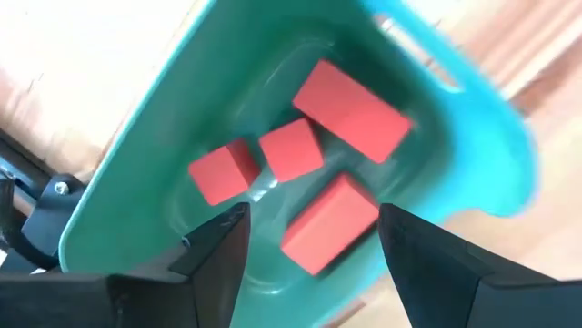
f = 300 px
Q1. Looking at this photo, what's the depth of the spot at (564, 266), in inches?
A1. roughly 7.9 inches

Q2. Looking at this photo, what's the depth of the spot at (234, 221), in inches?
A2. roughly 3.4 inches

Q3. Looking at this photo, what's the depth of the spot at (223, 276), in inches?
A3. roughly 3.0 inches

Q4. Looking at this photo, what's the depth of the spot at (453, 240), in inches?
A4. roughly 3.0 inches

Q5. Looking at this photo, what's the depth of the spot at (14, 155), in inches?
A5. roughly 8.6 inches

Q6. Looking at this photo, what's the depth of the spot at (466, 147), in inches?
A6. roughly 5.8 inches

